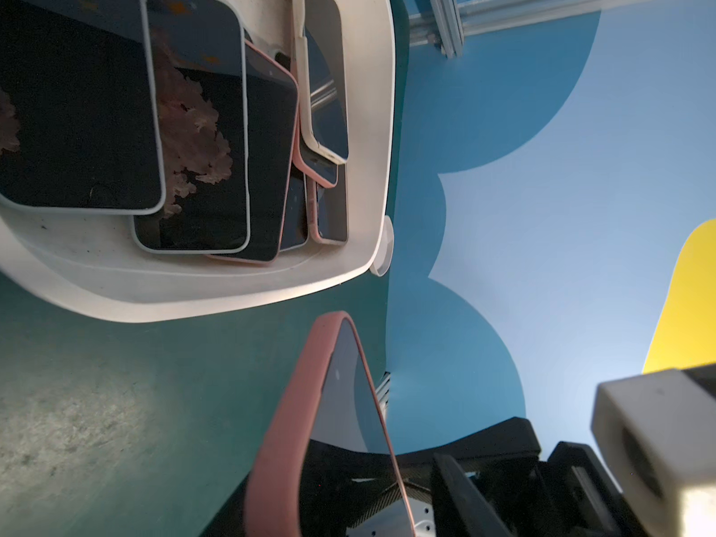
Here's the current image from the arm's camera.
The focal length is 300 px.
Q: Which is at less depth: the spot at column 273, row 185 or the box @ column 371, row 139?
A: the spot at column 273, row 185
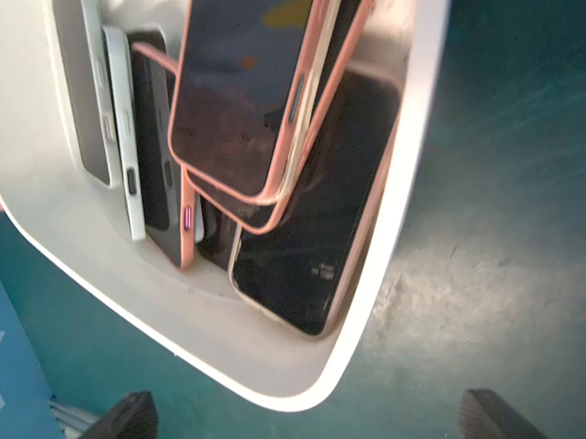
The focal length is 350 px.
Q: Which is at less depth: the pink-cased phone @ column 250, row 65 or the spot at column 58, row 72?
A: the pink-cased phone @ column 250, row 65
